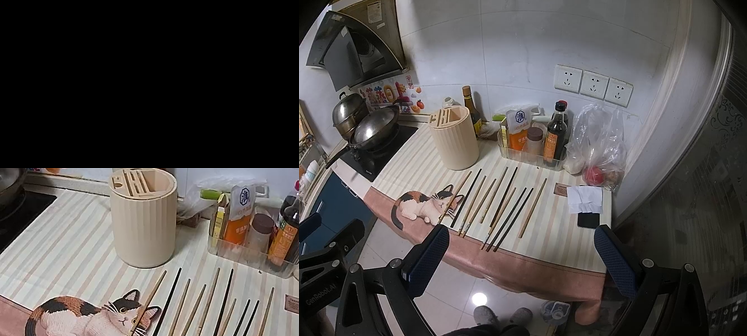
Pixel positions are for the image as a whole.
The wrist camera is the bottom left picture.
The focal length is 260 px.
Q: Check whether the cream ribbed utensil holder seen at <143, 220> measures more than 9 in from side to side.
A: no
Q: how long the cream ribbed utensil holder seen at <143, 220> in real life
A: 9.2 in
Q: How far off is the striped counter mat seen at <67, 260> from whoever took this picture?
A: 25.8 in
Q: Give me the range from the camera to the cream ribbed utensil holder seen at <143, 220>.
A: 20.5 in
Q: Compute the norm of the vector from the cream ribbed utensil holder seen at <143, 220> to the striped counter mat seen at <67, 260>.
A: 9.6 in
